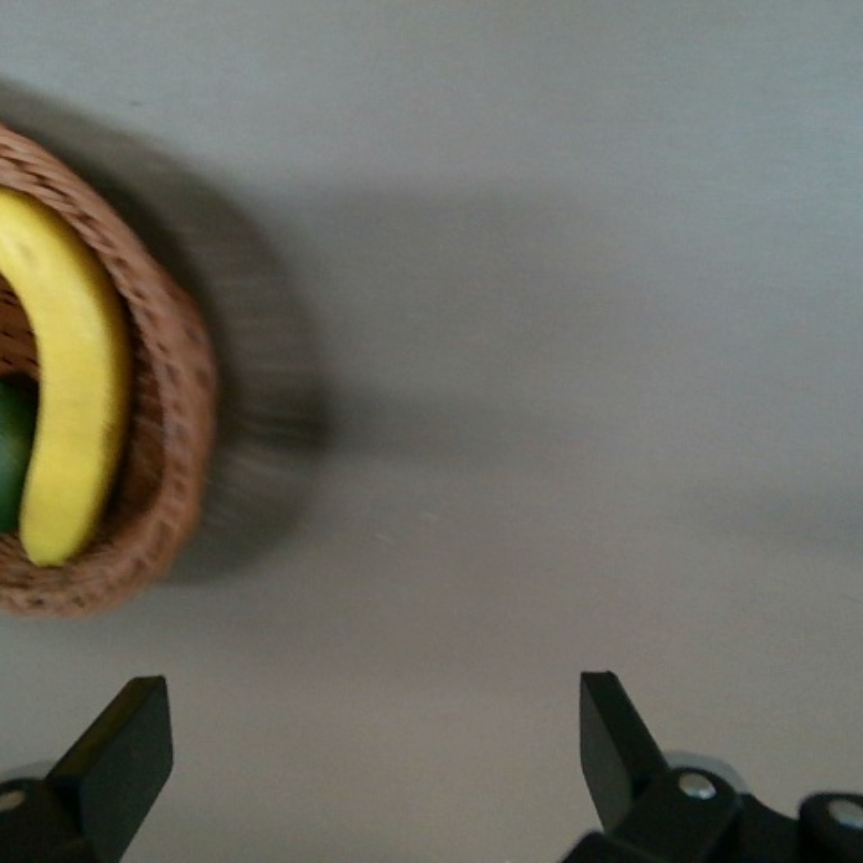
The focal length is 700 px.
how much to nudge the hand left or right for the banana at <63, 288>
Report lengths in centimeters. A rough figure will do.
left: 15
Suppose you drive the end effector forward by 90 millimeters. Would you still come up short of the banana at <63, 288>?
Yes.
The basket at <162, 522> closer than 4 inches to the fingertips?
No.
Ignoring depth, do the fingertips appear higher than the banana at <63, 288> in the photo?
No.
